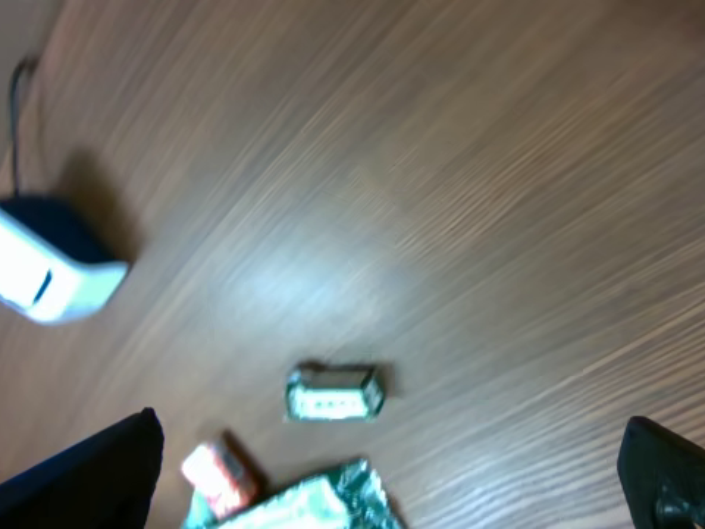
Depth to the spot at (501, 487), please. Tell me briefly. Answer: Depth: 0.383 metres.
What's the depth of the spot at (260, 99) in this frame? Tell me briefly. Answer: Close to 0.373 metres.
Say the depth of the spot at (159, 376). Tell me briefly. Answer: It's about 0.527 metres away.
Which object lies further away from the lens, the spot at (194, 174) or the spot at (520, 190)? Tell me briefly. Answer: The spot at (194, 174) is more distant.
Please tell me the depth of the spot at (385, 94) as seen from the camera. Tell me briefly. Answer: Looks like 0.330 metres.
